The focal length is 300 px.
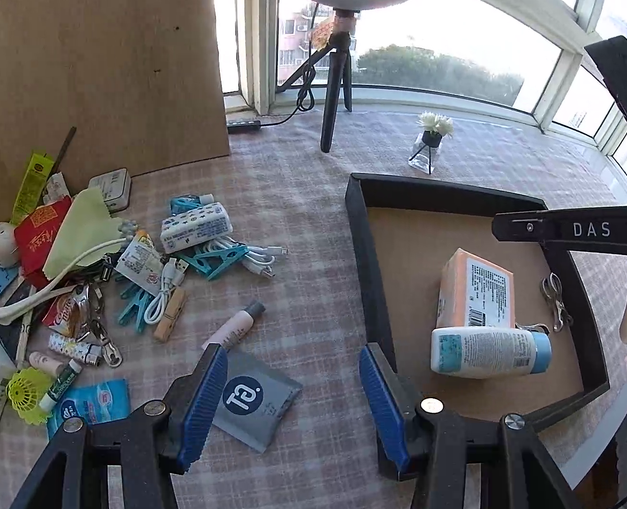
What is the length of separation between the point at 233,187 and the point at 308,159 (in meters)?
0.12

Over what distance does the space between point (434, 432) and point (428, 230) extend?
1.099 feet

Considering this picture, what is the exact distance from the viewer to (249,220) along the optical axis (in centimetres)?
34.9

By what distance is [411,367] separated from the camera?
0.27m

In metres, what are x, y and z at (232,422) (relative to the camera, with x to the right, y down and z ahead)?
(-0.069, 0.145, 0.218)

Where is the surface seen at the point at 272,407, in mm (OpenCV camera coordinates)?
(-34, 131, 227)

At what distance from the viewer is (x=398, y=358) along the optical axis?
0.27 metres

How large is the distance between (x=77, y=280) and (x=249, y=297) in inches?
8.47

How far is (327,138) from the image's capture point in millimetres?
427

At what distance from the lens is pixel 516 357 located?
8.08 inches

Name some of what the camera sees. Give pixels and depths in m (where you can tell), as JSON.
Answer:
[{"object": "blue cap", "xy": [541, 352], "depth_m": 0.208}, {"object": "black tray", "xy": [374, 272], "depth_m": 0.270}, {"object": "ring-light tripod", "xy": [334, 88]}, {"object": "small pink tube", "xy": [234, 325], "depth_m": 0.257}, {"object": "orange packet", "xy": [476, 290], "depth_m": 0.263}, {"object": "wooden board", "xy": [74, 66]}]

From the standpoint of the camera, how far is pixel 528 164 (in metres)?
0.53

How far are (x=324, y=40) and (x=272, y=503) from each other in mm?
560

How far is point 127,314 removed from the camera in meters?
0.26

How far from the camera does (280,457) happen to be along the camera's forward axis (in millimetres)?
211

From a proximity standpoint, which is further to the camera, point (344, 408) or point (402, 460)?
point (344, 408)

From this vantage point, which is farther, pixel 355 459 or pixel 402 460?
pixel 355 459

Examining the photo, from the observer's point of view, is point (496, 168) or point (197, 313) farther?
point (496, 168)
